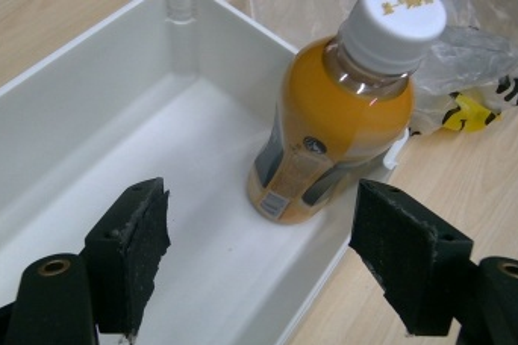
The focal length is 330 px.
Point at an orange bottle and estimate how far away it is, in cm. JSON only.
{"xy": [344, 108], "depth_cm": 13.1}
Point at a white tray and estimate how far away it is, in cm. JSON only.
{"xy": [143, 105], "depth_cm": 27.6}
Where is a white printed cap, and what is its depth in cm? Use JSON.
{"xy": [391, 27], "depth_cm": 10.4}
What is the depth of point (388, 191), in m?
0.09
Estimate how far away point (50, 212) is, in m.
0.24
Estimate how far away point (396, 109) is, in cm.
13.2
